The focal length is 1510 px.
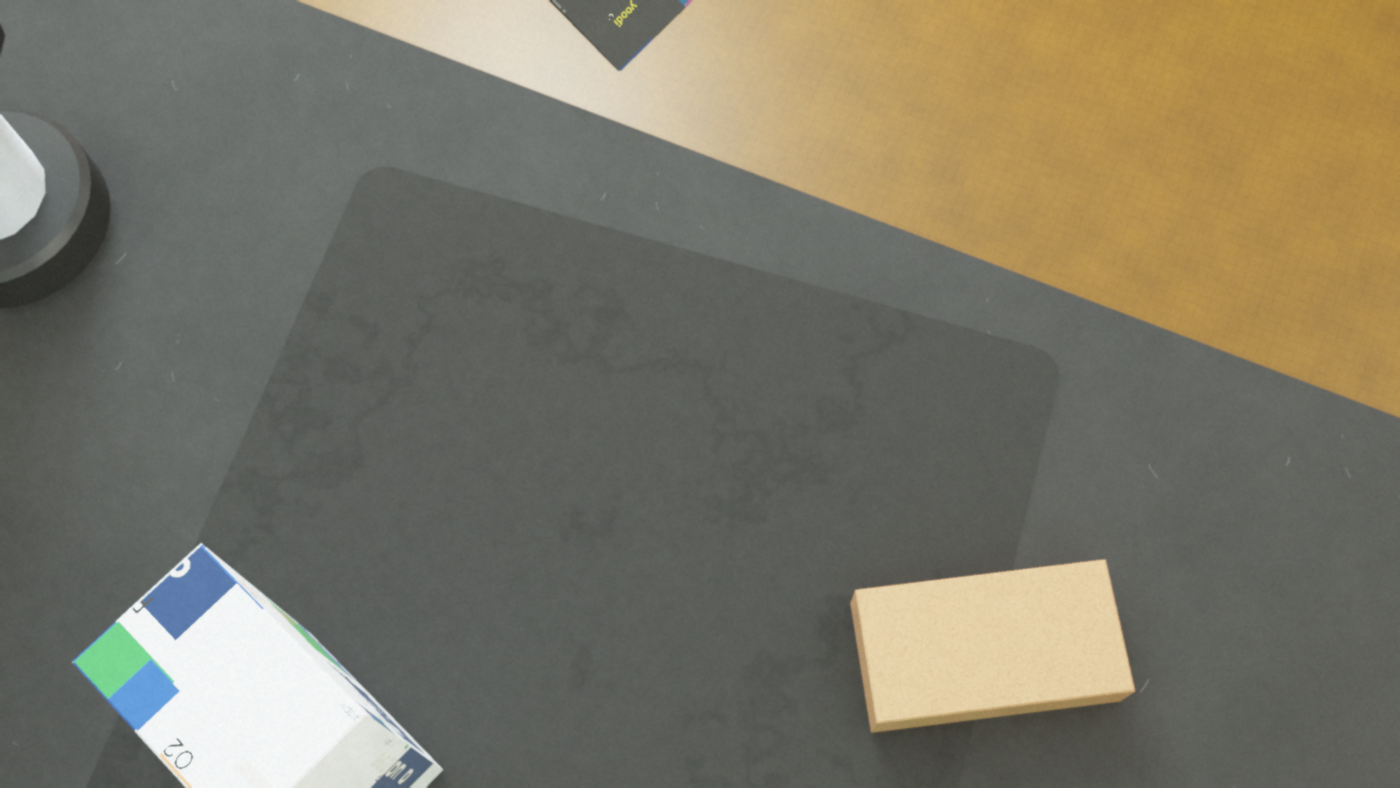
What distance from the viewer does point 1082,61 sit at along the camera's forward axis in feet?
5.273

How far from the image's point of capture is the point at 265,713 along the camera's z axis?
0.546 m

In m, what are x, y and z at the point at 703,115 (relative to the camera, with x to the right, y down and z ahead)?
(0.004, -0.293, 1.589)

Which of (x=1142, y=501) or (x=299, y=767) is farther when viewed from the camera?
(x=1142, y=501)

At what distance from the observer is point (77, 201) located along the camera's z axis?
767 mm

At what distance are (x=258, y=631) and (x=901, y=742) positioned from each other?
0.302 m

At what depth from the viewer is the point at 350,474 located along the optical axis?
29.49 inches

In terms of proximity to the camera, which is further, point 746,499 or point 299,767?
point 746,499

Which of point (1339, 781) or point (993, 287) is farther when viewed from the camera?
point (993, 287)

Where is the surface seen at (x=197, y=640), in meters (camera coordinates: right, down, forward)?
(-0.185, 0.091, 0.555)

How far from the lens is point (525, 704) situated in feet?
2.321

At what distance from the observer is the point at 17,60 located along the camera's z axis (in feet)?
2.749

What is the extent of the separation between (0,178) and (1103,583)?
1.831 feet

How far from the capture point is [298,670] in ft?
1.808

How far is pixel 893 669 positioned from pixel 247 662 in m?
0.286

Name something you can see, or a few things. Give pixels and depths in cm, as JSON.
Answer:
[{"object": "box", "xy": [990, 646], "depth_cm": 68.6}]

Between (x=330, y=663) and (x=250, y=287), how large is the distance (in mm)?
238

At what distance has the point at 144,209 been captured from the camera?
80.4cm
